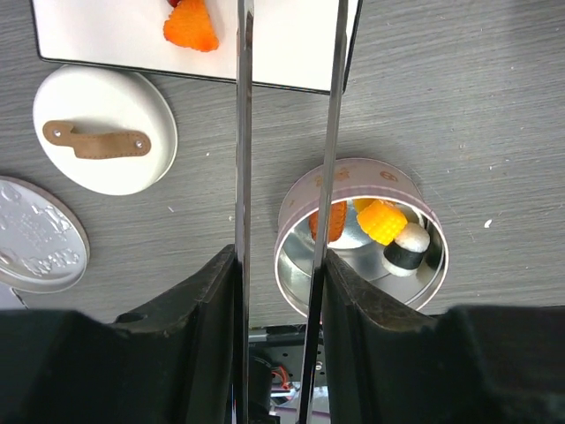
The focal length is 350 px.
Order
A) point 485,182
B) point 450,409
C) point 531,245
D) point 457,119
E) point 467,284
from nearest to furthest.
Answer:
point 450,409, point 457,119, point 485,182, point 531,245, point 467,284

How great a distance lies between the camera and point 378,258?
339 millimetres

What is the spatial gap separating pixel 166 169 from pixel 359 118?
6.57 inches

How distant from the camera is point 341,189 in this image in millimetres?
247

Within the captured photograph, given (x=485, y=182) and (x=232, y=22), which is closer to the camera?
(x=232, y=22)

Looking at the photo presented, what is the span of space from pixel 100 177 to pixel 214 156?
95 millimetres

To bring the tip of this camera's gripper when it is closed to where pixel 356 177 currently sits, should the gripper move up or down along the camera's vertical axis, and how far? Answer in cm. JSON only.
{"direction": "up", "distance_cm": 4.3}

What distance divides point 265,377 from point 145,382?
388 millimetres

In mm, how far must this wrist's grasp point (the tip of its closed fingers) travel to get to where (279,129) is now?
157

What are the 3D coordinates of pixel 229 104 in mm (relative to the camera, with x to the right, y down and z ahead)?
(-43, -86, 273)

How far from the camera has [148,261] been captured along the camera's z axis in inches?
14.22

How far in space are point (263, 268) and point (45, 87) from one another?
240 mm

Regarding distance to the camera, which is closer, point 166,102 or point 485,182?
point 166,102

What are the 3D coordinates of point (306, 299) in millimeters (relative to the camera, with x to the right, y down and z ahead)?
(22, 79, 316)

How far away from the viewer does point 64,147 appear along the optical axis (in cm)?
27.2

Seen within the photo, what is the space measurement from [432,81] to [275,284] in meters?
0.239

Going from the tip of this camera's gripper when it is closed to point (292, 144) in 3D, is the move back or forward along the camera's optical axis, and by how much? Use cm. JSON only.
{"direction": "forward", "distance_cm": 13.8}

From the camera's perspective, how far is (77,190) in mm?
321

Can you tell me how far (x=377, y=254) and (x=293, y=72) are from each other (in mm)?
189

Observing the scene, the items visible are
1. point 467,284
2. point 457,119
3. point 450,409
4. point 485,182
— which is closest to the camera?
point 450,409

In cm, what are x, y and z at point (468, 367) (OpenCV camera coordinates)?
(2.0, 1.7, 3.7)

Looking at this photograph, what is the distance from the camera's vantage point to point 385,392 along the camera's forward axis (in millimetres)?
61

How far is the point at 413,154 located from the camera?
0.286 metres

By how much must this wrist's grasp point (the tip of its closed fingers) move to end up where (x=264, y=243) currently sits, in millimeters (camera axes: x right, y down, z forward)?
(-16, 12, 192)

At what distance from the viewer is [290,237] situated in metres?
0.332

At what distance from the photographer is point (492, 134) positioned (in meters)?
0.274
